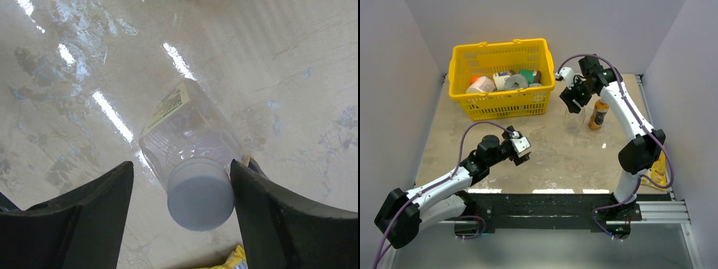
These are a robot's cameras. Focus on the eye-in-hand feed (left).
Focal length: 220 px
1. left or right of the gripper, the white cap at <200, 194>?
Right, judging by the image.
